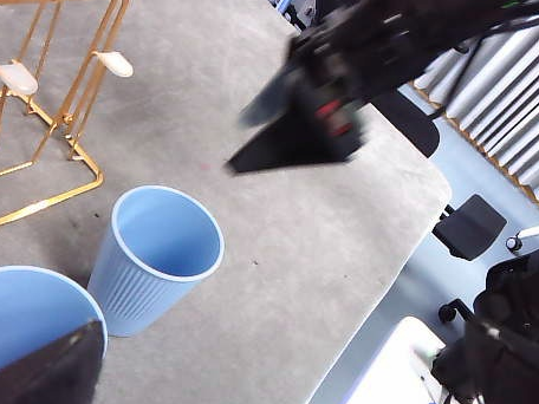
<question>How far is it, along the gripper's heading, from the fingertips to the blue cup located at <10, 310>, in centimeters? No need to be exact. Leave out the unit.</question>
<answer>17</answer>
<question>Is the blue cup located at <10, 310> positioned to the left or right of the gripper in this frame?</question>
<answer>left</answer>
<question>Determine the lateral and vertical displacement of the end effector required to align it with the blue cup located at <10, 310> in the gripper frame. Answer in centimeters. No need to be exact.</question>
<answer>left: 16, then down: 9</answer>
